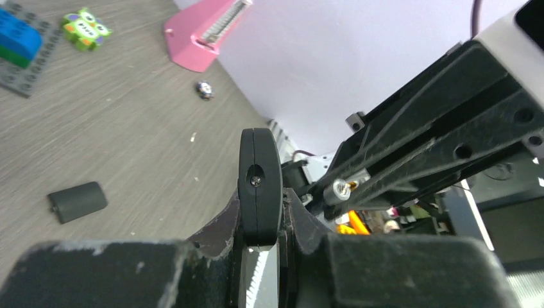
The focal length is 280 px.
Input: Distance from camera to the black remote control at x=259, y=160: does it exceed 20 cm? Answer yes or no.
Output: no
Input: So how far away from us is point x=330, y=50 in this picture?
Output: 72.1 cm
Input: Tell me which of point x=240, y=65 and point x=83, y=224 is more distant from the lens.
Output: point x=240, y=65
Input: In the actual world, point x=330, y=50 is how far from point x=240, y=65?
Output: 25.4 cm
